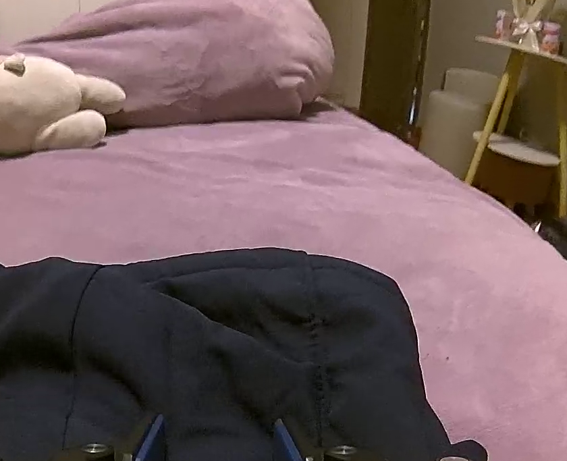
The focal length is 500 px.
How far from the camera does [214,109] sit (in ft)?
2.454

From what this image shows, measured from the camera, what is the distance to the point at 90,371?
0.503ft

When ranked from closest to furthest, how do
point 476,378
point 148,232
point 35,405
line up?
point 35,405
point 476,378
point 148,232

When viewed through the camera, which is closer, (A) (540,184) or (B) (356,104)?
(A) (540,184)

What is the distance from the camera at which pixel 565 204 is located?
1931 millimetres

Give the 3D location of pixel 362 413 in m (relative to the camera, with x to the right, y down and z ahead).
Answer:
(0.025, 0.054, 0.143)

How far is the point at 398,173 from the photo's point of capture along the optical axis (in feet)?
1.867

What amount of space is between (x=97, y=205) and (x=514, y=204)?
6.619 ft

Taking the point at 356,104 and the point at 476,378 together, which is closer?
the point at 476,378

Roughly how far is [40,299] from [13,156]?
1.667ft

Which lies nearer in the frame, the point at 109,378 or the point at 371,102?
the point at 109,378

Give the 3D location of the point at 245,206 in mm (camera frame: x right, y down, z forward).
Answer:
(-33, -21, 441)

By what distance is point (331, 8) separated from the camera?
3.662 meters

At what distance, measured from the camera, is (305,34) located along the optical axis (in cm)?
81.0

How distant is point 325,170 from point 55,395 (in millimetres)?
440

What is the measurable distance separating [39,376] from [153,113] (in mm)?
624

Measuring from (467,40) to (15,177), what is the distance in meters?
2.673

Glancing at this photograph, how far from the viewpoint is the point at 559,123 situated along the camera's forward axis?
189.1cm

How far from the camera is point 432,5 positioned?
9.454ft

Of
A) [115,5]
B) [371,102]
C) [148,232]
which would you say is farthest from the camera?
[371,102]

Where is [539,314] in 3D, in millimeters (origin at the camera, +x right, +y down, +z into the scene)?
(178, 51, 312)

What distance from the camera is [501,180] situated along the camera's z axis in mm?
2013

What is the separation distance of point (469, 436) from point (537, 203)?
6.970 ft
